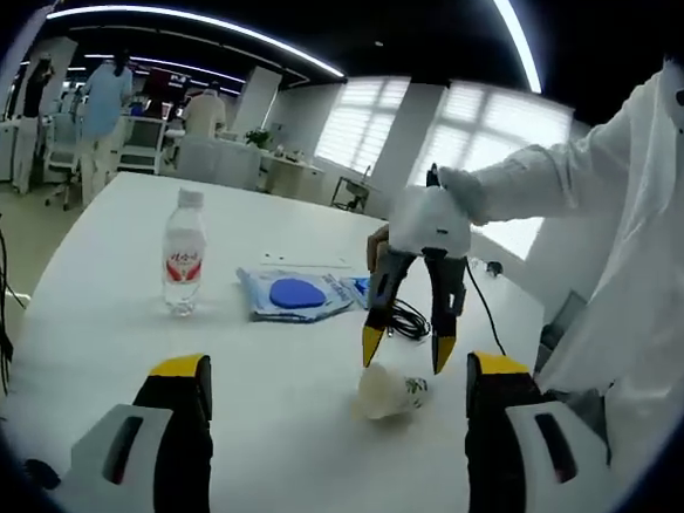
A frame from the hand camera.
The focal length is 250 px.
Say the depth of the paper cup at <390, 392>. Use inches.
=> 9.7 in
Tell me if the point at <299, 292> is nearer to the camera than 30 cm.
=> No
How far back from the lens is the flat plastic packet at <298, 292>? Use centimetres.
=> 44.7 cm
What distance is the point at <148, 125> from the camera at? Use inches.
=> 60.1 in
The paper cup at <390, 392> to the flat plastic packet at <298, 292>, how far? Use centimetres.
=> 25.8 cm
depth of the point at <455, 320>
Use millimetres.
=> 235 mm
